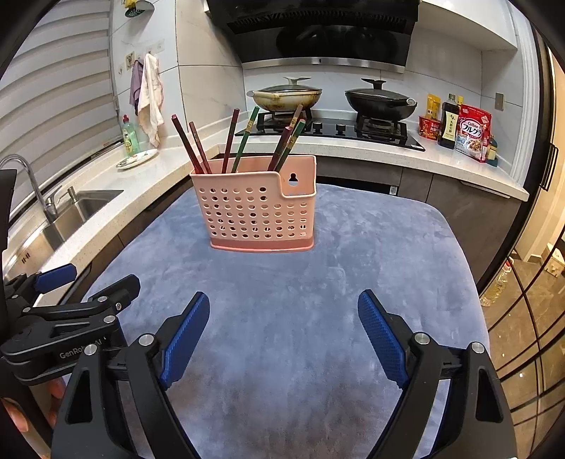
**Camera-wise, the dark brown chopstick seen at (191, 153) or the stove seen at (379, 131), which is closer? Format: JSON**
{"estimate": "dark brown chopstick"}

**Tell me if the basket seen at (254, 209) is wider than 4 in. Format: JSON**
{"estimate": true}

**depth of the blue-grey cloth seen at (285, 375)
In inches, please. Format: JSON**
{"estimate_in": 8.4}

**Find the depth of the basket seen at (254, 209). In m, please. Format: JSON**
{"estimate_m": 0.319}

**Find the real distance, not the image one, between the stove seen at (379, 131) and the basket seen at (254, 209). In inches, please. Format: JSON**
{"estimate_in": 30.2}

